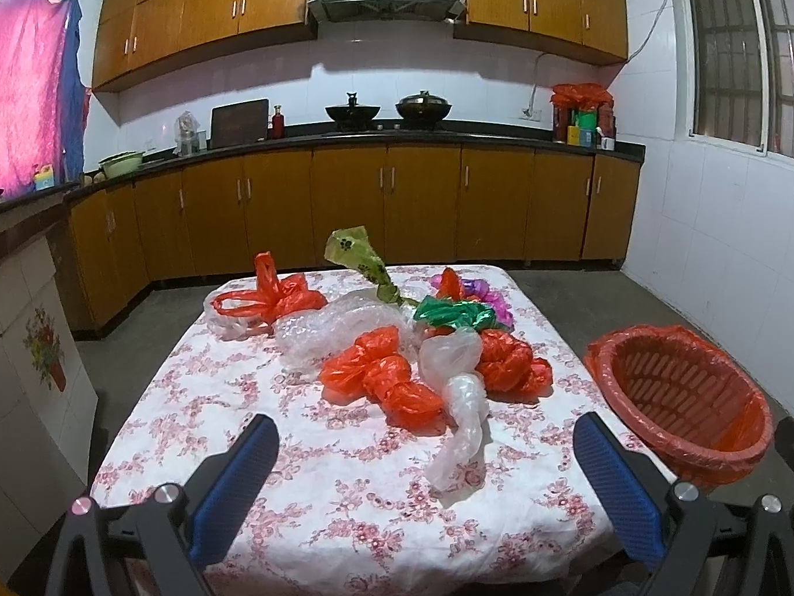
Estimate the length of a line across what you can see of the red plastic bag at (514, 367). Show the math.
Physical size ≈ 5.7 cm
Edges: (512, 393), (517, 338)
Size in the image = sqrt((517 - 512)^2 + (393 - 338)^2) = 55 px
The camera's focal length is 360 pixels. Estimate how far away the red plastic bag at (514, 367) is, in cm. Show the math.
Distance = focal length * physical size / size in the image = 360 * 5.7 / 55 = 37.3 cm
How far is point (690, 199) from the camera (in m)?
1.441
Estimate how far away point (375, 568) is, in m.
0.207
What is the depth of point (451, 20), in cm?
167.7
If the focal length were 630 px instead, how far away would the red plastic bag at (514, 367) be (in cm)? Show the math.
Distance = focal length * physical size / size in the image = 630 * 5.7 / 55 = 65.3 cm
